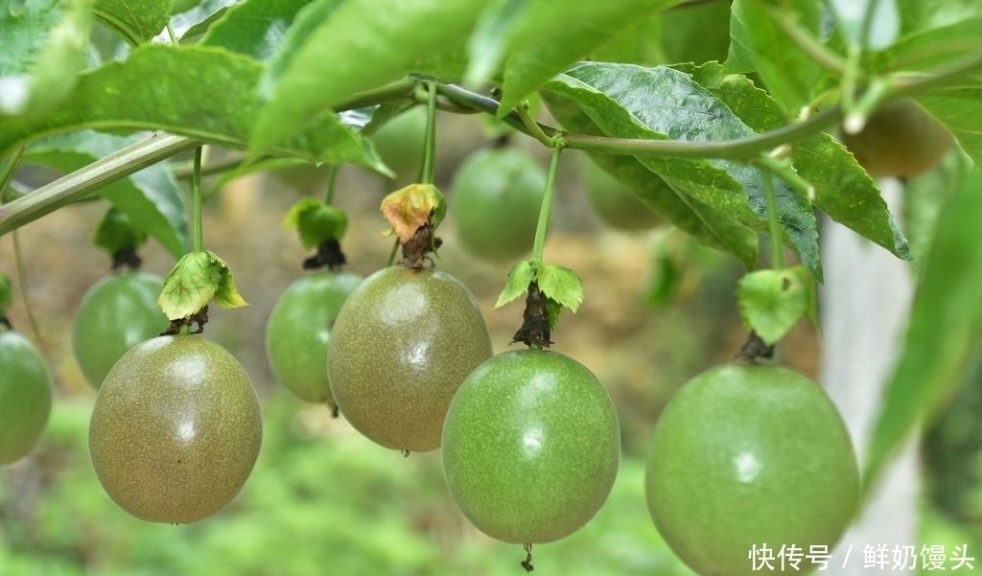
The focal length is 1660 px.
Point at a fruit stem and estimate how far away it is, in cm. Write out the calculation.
Location: (546, 204)
Endpoints: (536, 262), (558, 140)
Size in the image = √((558 - 536)² + (262 - 140)²) = 124 px
Physical size ≈ 4.0 cm
Depth = focal length × physical size / size in the image = 1660 × 4.0 / 124 = 53.5 cm
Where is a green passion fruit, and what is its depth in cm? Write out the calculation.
Location: (530, 446)
Endpoints: (521, 541), (540, 352)
Size in the image = √((540 - 521)² + (541 - 352)²) = 190 px
Physical size ≈ 5.9 cm
Depth = focal length × physical size / size in the image = 1660 × 5.9 / 190 = 51.5 cm
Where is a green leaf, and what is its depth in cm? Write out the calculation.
Location: (689, 123)
Endpoints: (577, 64), (817, 242)
Size in the image = √((817 - 577)² + (242 - 64)²) = 299 px
Physical size ≈ 9.7 cm
Depth = focal length × physical size / size in the image = 1660 × 9.7 / 299 = 53.9 cm
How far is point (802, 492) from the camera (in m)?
0.481
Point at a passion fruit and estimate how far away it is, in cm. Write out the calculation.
Location: (404, 355)
Endpoints: (376, 441), (432, 270)
Size in the image = √((432 - 376)² + (441 - 270)²) = 180 px
Physical size ≈ 6.0 cm
Depth = focal length × physical size / size in the image = 1660 × 6.0 / 180 = 55.3 cm
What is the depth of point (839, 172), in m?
0.535
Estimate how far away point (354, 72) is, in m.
0.424
